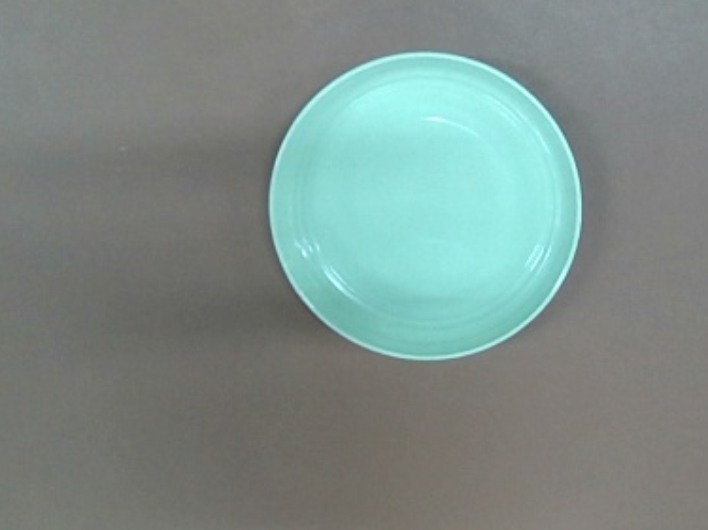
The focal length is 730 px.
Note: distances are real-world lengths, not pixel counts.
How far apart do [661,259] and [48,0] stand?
429mm

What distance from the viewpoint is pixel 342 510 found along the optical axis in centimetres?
55.7

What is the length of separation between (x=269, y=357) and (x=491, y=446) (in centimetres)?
17.4

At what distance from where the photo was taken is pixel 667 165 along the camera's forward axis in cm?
45.8

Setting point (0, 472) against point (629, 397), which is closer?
point (629, 397)

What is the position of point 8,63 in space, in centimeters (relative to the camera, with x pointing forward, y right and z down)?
(50.4, -21.9, -12.9)

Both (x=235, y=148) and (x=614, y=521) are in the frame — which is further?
(x=614, y=521)

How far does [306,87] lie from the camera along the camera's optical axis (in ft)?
1.574

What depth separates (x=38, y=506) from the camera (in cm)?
59.2

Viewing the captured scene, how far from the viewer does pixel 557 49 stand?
0.451m

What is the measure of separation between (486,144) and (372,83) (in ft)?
0.265

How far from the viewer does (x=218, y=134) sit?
49.6 cm

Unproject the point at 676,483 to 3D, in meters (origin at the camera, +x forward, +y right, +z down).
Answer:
(0.514, 0.241, 0.164)

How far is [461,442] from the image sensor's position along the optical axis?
1.735 ft

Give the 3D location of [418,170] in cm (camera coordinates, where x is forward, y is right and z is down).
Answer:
(47.9, 4.3, -6.1)

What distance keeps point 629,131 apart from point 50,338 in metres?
0.428

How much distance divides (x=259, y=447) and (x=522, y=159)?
0.285m

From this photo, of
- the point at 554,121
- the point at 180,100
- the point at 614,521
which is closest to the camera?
the point at 554,121

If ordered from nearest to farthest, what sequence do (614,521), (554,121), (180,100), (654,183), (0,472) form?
(554,121)
(654,183)
(180,100)
(614,521)
(0,472)

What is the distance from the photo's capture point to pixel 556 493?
1.737 feet

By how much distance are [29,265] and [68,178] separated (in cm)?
7.1

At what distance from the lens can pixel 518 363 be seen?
0.507 m

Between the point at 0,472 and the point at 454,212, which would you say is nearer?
the point at 454,212
